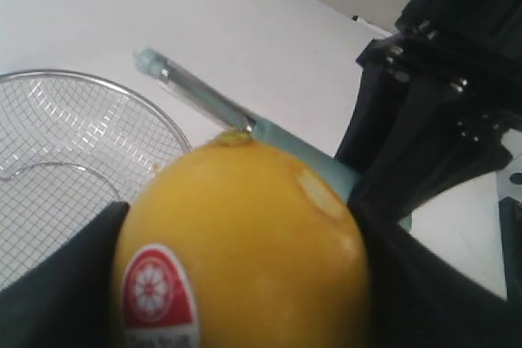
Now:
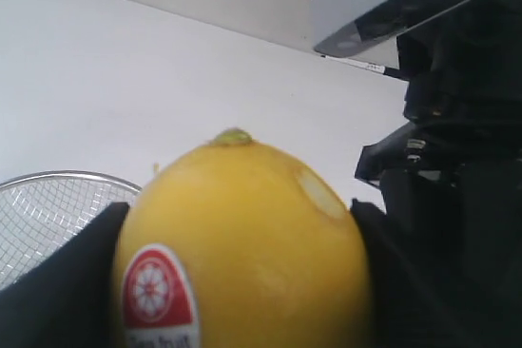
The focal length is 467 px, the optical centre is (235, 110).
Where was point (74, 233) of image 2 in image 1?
[83, 138]
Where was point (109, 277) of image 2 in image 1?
on the gripper
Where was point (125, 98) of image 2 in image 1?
[150, 17]
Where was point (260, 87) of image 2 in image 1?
[285, 35]
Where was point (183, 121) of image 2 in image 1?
[203, 53]
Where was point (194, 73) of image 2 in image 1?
[222, 7]
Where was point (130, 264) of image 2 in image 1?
moved
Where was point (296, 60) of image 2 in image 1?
[326, 17]
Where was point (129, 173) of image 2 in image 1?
[143, 92]
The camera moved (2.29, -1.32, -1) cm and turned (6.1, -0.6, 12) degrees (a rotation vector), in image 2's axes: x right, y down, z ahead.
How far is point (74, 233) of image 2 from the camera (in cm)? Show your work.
Match in image 1: (83, 138)
Lens distortion: small
With the camera's turn undone = (83, 138) rotated by (-6.1, 0.6, -12) degrees = (100, 219)
Parallax in x = 100 − 74 = 26 px
Pixels from centre = 100 − 235 = -135 px
Depth = (focal length × move right − pixels from centre × move ahead) ÷ parallax = (467 × 2.29 − (-135) × (-1)) ÷ 26 = (1069.43 − 135) ÷ 26 = 934.43 ÷ 26 = 35.9 cm
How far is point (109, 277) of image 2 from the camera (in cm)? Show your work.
Match in image 1: it moves with the camera, so can't triangulate
Depth ≈ 9.4 cm
